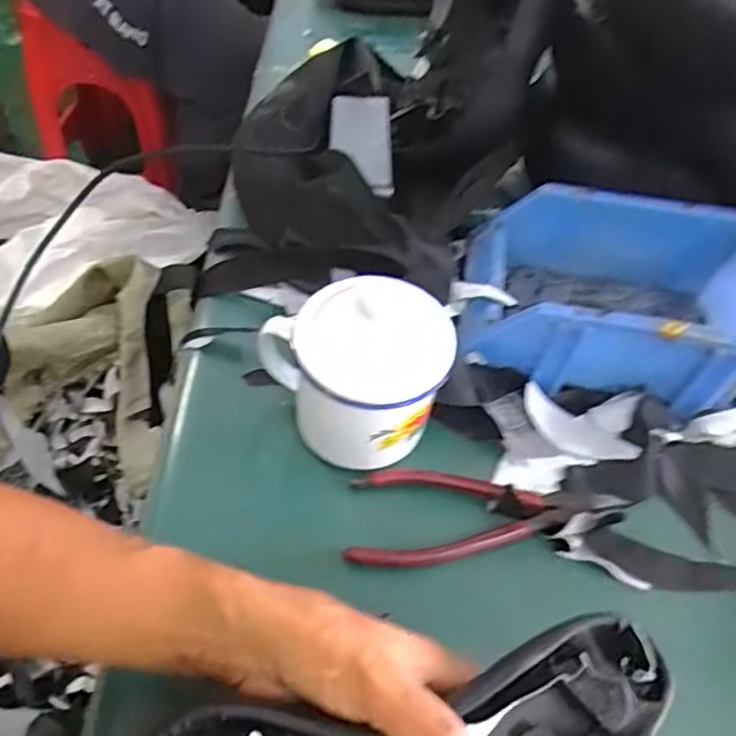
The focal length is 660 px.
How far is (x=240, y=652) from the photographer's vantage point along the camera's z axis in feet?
0.880

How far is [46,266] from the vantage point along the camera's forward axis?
102.1 centimetres

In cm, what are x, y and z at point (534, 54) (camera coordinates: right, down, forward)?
(11.0, -21.4, 48.6)

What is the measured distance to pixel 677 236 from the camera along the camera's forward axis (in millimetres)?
493

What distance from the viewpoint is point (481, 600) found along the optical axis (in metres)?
0.386

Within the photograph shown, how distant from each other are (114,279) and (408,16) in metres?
0.504

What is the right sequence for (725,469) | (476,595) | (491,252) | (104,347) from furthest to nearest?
(104,347) > (491,252) > (725,469) > (476,595)

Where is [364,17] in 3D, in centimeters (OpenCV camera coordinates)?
(-1.0, -40.2, 78.9)

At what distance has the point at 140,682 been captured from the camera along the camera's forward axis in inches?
12.95

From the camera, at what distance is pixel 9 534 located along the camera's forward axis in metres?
0.277

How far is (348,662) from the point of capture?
249mm

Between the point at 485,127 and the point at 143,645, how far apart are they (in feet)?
1.369

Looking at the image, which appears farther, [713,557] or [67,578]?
[713,557]

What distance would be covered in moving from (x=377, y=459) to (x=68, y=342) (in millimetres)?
638

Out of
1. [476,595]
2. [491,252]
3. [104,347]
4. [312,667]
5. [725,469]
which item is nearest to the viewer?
[312,667]

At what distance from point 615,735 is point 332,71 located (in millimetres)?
533

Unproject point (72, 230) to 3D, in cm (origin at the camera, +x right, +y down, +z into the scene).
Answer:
(-48.6, -22.3, 103.8)

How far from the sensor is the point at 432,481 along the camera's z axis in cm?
40.3

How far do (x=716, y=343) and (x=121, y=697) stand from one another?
0.378 metres

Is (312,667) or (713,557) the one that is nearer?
(312,667)

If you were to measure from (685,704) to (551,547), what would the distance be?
0.319 ft

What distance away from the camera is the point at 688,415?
0.446m

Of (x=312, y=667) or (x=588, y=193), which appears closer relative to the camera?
(x=312, y=667)
